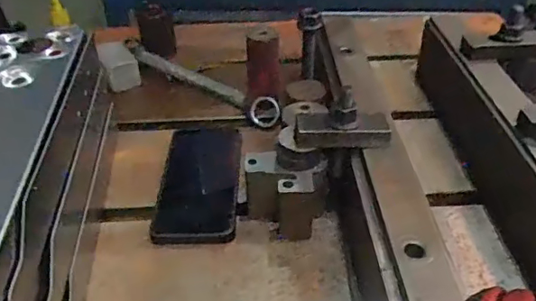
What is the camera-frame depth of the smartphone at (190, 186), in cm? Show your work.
Opposite edges: (195, 129), (195, 243)
True size across the line of sight ≈ 12.0 cm
Size in the image = 243 - 129 = 114 px
Focal length ≈ 500 px
Depth = focal length * true size / size in the image = 500 * 12.0 / 114 = 52.6 cm
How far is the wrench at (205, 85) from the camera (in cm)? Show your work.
Opposite edges: (125, 45), (281, 109)
True size across the line of sight ≈ 22.7 cm
Size in the image = sqrt((281 - 125)^2 + (109 - 45)^2) = 169 px
Depth = focal length * true size / size in the image = 500 * 22.7 / 169 = 67.2 cm
